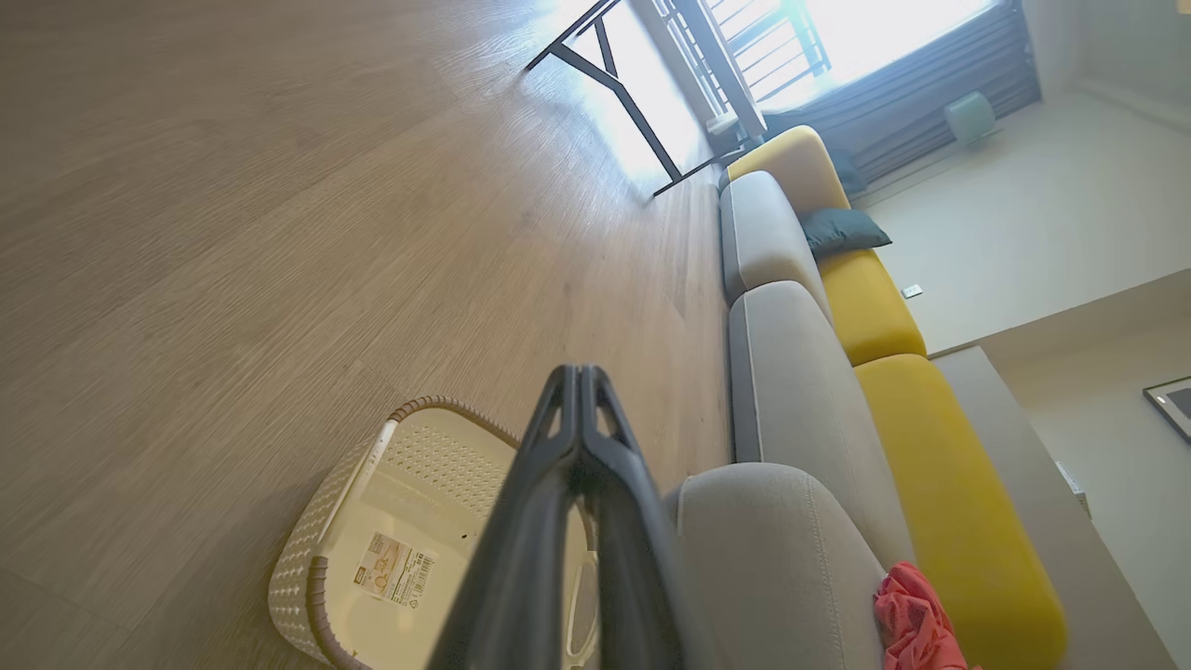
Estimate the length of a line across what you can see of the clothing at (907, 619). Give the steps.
True size: about 8.8 cm
Endpoints: (878, 625), (945, 613)
Size in the image = sqrt((945 - 878)^2 + (625 - 613)^2) = 68 px
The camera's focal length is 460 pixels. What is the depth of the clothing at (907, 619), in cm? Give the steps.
Distance = focal length * true size / size in the image = 460 * 8.8 / 68 = 59.5 cm
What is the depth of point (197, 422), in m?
0.405
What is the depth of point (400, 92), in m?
0.819
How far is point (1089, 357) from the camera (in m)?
1.911
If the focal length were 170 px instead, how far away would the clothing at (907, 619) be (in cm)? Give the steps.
Distance = focal length * true size / size in the image = 170 * 8.8 / 68 = 22.0 cm
